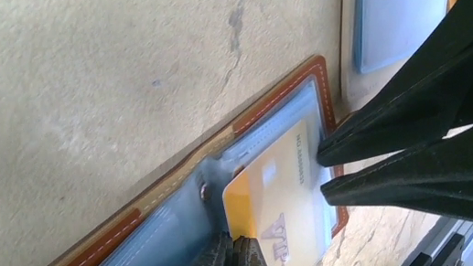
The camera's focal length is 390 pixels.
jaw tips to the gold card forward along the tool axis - 18mm
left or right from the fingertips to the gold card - right
